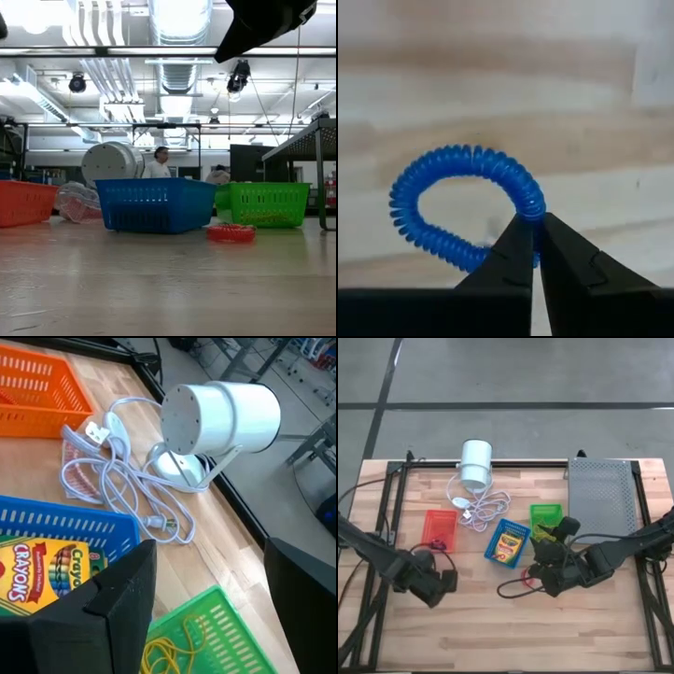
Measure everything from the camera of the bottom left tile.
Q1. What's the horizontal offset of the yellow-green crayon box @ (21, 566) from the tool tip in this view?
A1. 148 millimeters left

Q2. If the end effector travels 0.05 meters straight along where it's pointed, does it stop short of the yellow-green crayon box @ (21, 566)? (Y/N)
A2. Y

